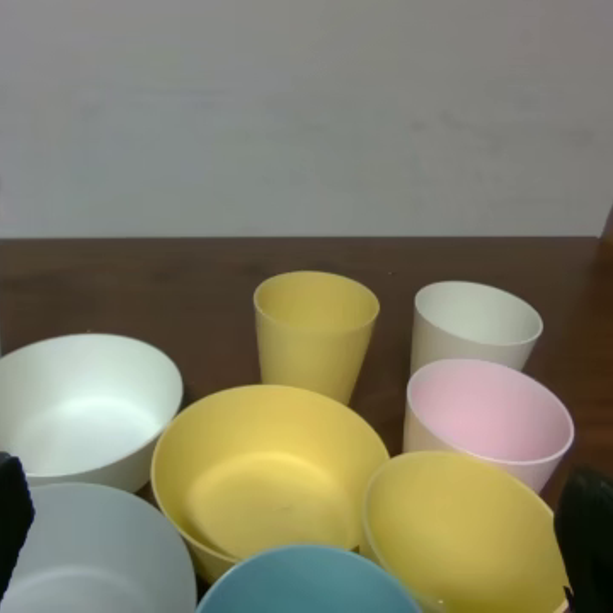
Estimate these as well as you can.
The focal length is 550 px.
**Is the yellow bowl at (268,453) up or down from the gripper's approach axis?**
down

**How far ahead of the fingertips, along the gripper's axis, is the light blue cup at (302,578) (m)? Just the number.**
0.065

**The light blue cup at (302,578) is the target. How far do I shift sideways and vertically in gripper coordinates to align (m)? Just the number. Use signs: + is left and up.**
-0.006, -0.097

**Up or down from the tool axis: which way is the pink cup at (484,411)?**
down

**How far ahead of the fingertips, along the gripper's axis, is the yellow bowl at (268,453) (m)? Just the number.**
0.194

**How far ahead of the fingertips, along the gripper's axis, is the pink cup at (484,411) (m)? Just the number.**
0.183

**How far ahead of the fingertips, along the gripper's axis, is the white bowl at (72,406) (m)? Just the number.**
0.224

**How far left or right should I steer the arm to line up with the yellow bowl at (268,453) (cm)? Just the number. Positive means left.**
1.1

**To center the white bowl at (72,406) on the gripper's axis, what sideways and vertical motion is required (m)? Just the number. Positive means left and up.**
0.139, -0.136

